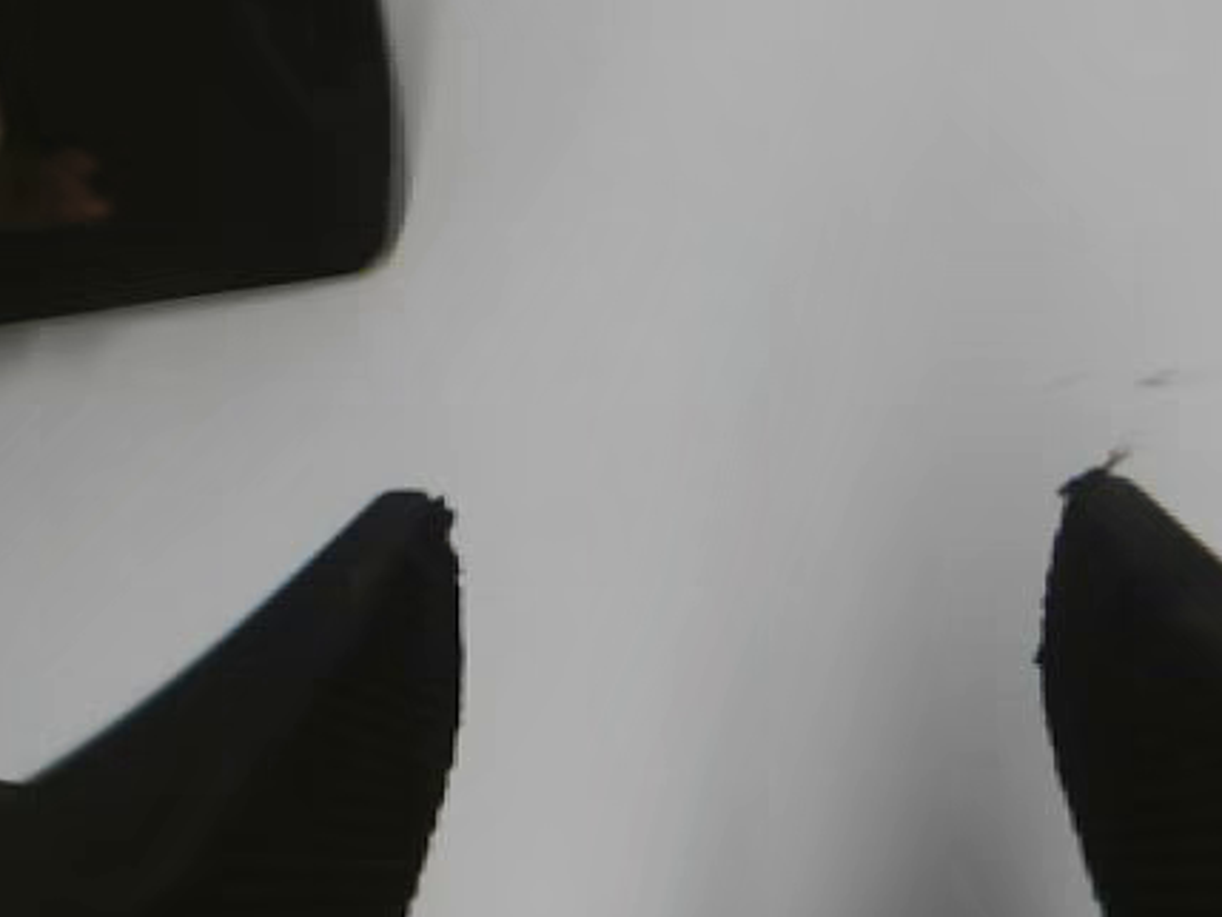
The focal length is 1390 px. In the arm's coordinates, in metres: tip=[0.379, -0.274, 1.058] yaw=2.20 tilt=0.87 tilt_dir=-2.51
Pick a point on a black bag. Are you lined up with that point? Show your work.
Black bag: pixel (146, 18)
Spot straight below the gripper: (749, 847)
Offset right in the image ≈ -0.140 m
Offset up in the image ≈ 0.173 m
Image right, in the arm's axes = (cos(yaw), sin(yaw)) = (cos(2.20), sin(2.20)) = (-0.589, 0.808)
Image up, in the arm's axes = (-sin(yaw), cos(yaw)) = (-0.808, -0.589)
Move = offset right × image right + offset up × image up = -0.140 × (-0.589, 0.808) + 0.173 × (-0.808, -0.589) = (-0.057, -0.215) m
New position = tip + move = (0.379, -0.274) + (-0.057, -0.215) = (0.322, -0.489) m
Length of the move = √((-0.057)² + (-0.215)²) = 0.222 m
Lined up (within 0.02 m)? 0.222 ≥ 0.02, so no
